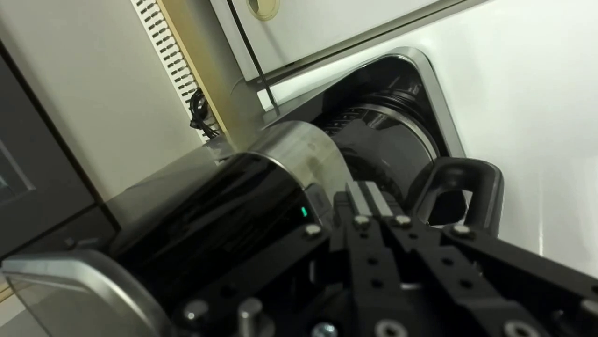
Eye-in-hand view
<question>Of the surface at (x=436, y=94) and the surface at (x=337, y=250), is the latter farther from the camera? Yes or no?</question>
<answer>no</answer>
